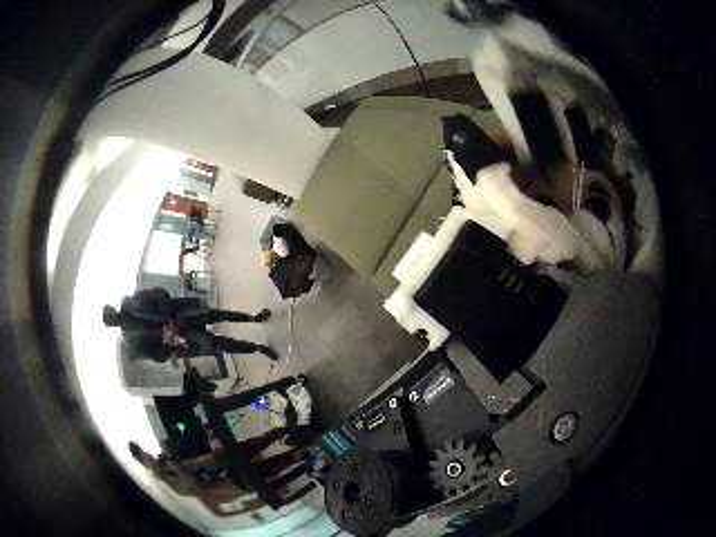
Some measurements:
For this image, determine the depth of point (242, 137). The camera is 63.3 centimeters from point (242, 137).
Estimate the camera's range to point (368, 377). 100.4 centimeters, roughly.
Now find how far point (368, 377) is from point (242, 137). Roughly 162.7 centimeters.
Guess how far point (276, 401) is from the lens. That's 95.2 centimeters.
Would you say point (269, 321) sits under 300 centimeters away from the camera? Yes
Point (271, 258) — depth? 121.6 centimeters or so.
